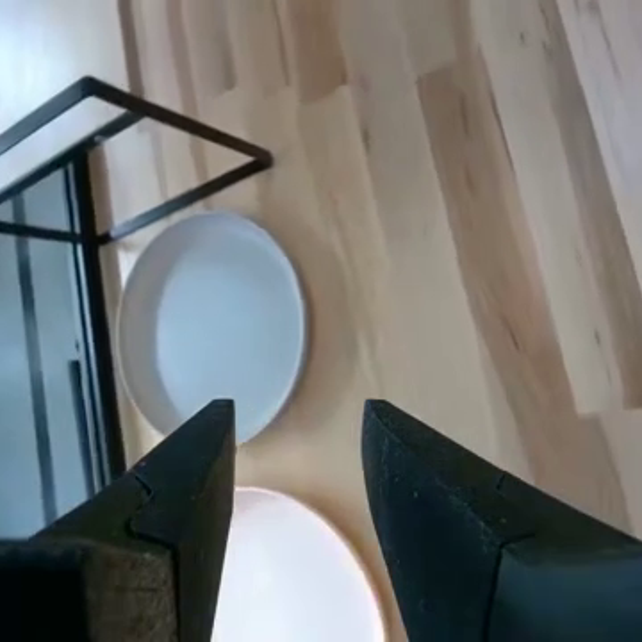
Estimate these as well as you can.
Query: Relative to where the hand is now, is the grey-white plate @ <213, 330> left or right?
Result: Left.
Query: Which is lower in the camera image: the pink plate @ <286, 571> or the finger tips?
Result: The pink plate @ <286, 571>.
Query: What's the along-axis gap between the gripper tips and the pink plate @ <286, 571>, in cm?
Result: Approximately 23.7 cm.
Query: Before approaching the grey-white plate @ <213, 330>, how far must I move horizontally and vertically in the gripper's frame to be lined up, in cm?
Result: 4.4 cm to the left; 10.8 cm down.
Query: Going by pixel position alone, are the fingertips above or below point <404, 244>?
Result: Below.
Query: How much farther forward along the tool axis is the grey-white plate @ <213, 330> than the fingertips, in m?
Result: Approximately 0.342 m.
